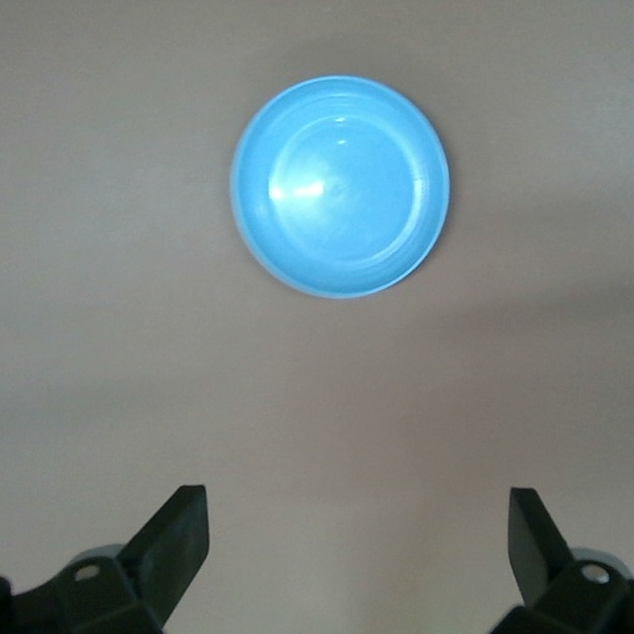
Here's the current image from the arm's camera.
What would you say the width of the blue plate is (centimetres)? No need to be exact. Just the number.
20
